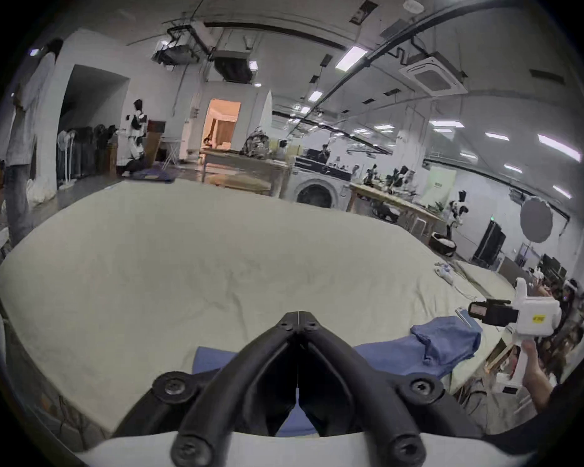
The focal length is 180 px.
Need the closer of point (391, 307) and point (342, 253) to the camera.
Point (391, 307).
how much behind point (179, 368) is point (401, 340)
12.9cm.
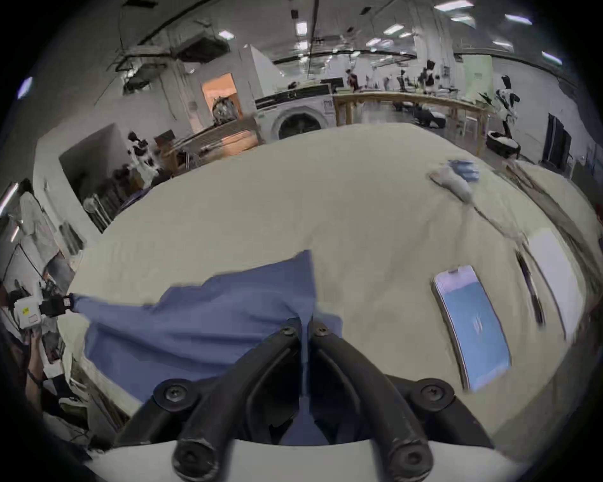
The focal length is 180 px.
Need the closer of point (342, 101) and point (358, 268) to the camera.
Point (358, 268).
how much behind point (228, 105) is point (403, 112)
289.6cm.
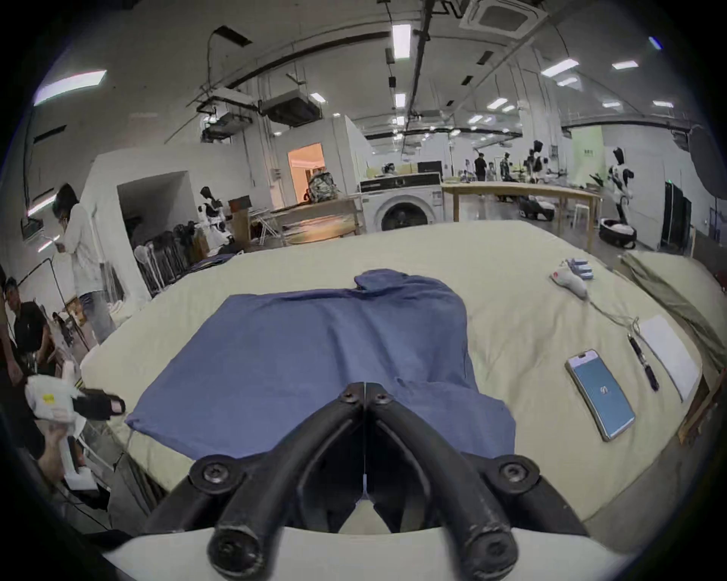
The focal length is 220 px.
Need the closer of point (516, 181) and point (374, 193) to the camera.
Point (374, 193).
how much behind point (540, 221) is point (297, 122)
182.7cm.
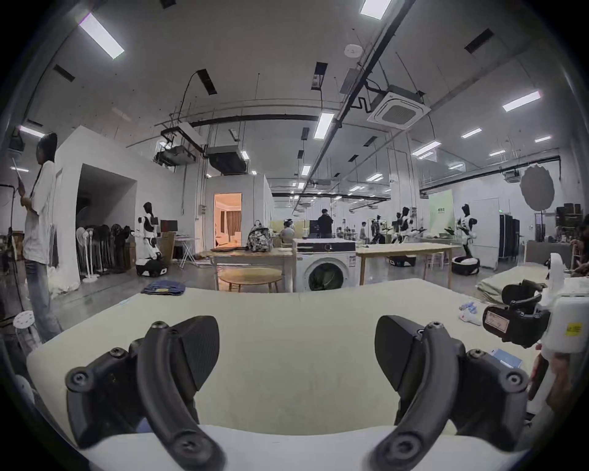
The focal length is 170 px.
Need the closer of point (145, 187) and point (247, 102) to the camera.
Point (145, 187).
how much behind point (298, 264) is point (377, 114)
113.2cm.
